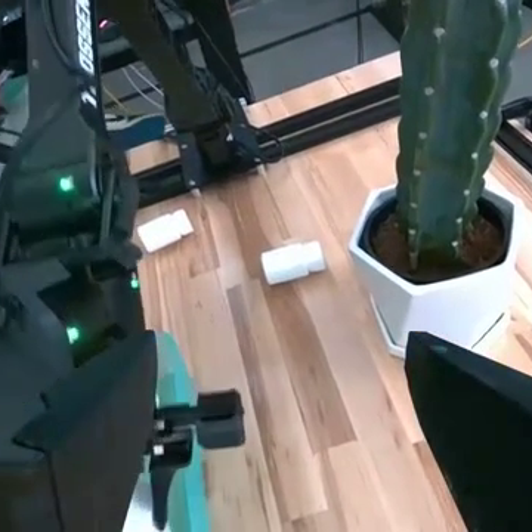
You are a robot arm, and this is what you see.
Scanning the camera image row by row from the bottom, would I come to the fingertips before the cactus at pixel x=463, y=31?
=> Yes.
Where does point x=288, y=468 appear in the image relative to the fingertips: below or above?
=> Below.
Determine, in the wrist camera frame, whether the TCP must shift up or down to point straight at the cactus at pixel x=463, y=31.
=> Up.
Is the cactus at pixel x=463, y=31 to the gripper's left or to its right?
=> Right.
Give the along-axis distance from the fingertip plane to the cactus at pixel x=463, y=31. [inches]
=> 7.7 inches.
